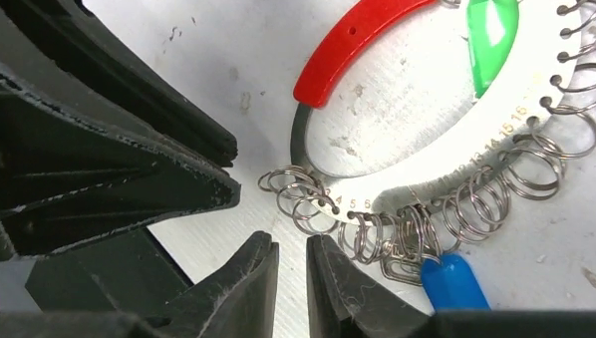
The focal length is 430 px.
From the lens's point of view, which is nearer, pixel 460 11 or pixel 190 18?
pixel 460 11

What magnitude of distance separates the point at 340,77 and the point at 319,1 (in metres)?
0.037

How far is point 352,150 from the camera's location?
0.668ft

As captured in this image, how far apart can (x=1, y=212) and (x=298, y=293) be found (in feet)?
0.465

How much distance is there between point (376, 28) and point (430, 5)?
0.92 inches

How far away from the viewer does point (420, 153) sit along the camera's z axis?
0.189 m

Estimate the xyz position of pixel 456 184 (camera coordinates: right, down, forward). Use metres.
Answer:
(0.067, 0.007, 0.183)

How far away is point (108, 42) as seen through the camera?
0.156 metres

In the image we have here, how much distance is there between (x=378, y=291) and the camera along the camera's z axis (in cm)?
8.9

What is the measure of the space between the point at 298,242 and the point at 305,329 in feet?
0.154

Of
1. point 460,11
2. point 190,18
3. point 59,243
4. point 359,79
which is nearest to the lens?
point 59,243

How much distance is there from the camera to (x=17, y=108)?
11.9cm

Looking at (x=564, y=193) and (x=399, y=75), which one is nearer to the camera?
(x=564, y=193)

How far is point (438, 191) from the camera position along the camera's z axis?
0.612 ft

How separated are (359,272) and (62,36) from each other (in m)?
0.123

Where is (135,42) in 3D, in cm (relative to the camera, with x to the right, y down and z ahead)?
(-9.8, -7.6, 26.2)

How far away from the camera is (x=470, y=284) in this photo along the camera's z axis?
0.177 m

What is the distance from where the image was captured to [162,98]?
167mm

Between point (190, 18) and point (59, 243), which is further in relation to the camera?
point (190, 18)

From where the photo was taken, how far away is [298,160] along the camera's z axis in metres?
0.217

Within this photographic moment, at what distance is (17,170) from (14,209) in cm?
1.2

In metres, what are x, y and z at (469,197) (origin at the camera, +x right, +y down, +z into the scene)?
(0.072, 0.012, 0.181)

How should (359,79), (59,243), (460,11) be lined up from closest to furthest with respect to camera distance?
(59,243) → (460,11) → (359,79)
